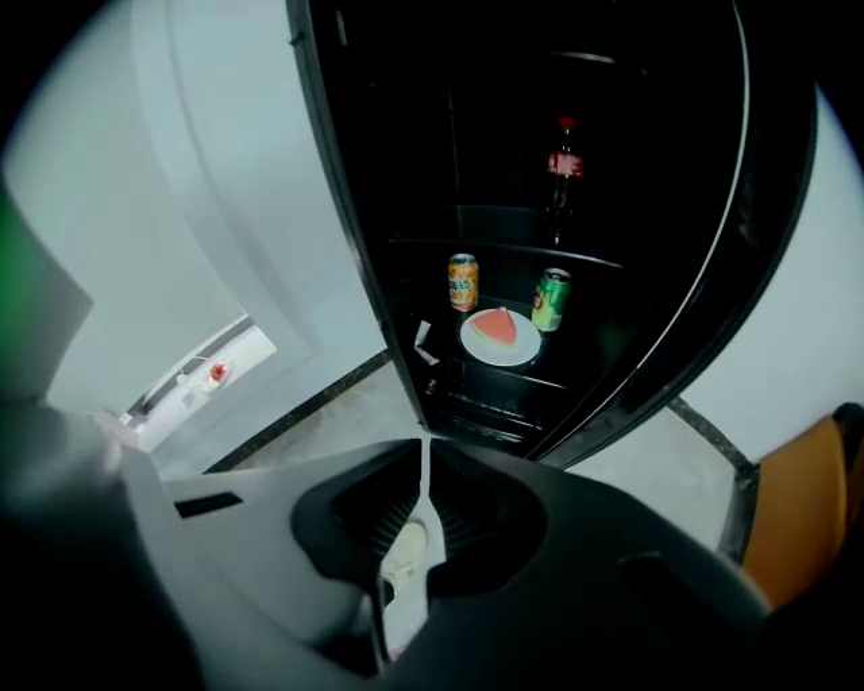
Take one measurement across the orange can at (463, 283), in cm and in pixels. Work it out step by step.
Physical size ≈ 11.9 cm
Edge pixels: (463, 254), (463, 311)
Apparent size = 311 - 254 = 57 px
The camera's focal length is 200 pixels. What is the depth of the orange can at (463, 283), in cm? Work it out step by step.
Depth = focal length * physical size / apparent size = 200 * 11.9 / 57 = 41.8 cm
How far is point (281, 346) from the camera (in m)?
0.60
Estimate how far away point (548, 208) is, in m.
0.29
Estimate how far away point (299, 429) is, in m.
0.80
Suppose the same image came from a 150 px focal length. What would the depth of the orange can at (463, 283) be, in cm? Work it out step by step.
Depth = focal length * physical size / apparent size = 150 * 11.9 / 57 = 31.3 cm
